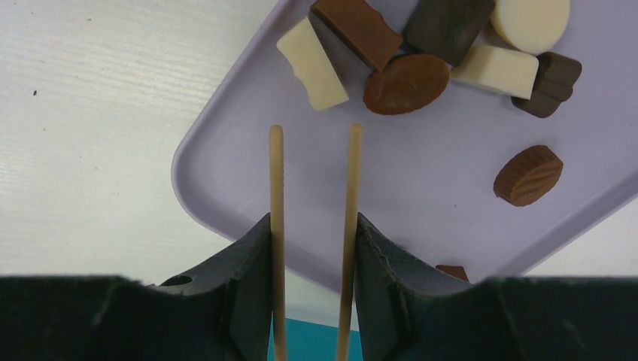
In this image, how far are the gripper's fingertips from the lilac tray located at (439,150)?
=> 79 millimetres in a straight line.
Fingertips to the cream-white chocolate block located at (299,47): how far?
=> I estimate 73 millimetres.
